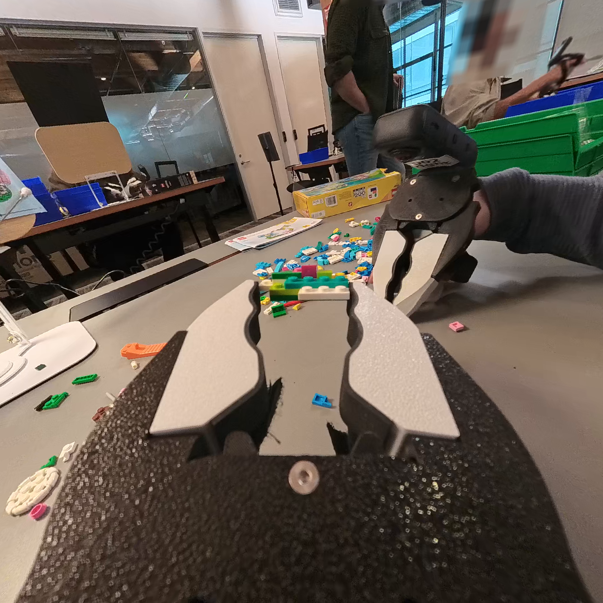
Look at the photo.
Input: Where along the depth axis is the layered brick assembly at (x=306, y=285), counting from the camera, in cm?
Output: 12.6 cm
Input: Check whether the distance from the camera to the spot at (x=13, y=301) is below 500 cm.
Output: yep
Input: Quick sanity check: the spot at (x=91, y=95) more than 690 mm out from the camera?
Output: yep
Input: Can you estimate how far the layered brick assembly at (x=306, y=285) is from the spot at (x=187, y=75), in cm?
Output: 455.6 cm
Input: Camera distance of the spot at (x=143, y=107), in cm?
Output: 309.4 cm
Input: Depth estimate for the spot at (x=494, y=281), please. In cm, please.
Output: 27.8 cm
